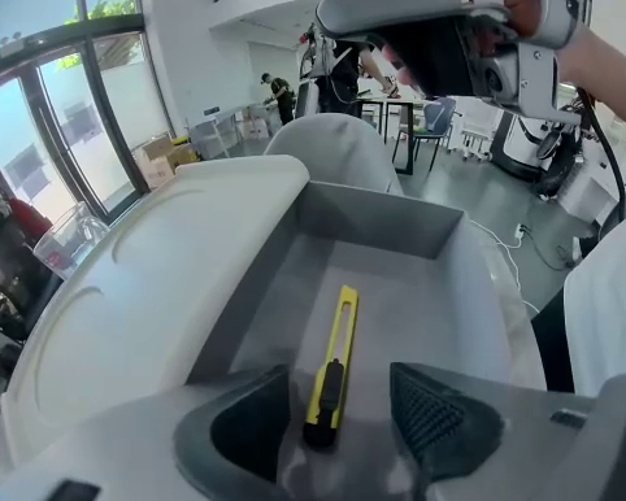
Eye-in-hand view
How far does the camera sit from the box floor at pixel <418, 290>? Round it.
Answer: 13 centimetres
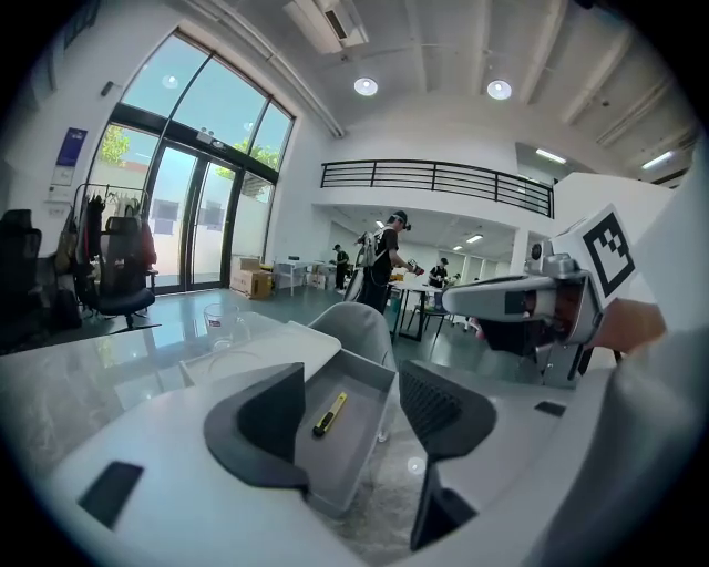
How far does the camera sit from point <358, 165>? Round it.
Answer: 389 centimetres
